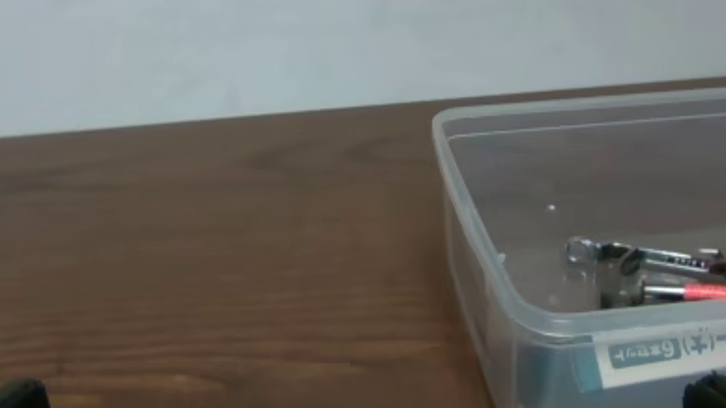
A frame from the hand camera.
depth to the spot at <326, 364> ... 33.2 centimeters
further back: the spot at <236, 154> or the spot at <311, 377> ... The spot at <236, 154>
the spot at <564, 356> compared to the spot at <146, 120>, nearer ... The spot at <564, 356>
